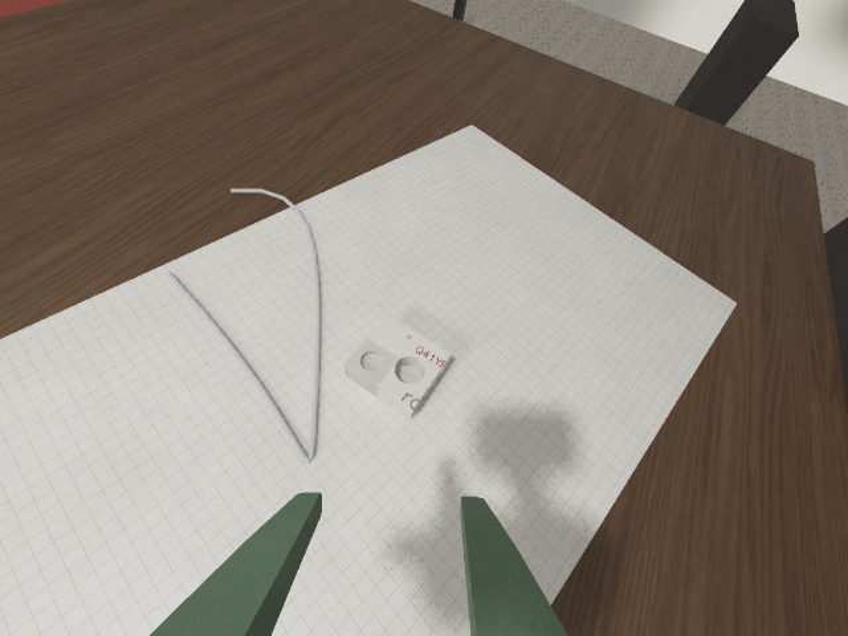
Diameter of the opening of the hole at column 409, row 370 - 2.4cm
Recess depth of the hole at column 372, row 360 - 0.5cm
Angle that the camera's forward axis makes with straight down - 34°
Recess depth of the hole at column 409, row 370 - 1.6cm
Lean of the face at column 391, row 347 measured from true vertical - 90°
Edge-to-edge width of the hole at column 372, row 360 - 1.8cm
